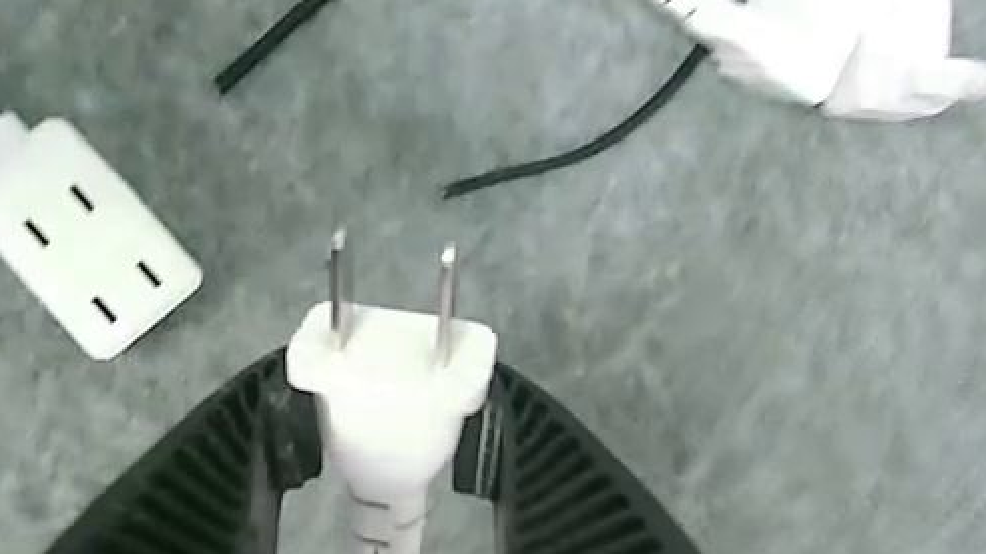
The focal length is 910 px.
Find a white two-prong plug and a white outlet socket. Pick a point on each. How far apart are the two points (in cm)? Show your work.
White two-prong plug: at (390, 394), depth ≈ 12.2 cm
White outlet socket: at (79, 231), depth ≈ 21.0 cm
Gap in the image plane ≈ 7.7 cm
Depth gap = 21.0 - 12.2 = 8.8 cm
Total distance = √(gap in the image plane² + depth gap²) = √(7.7² + 8.8²) = 11.7 cm
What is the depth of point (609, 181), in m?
0.263
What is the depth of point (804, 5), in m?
0.248
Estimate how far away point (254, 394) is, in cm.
12.4
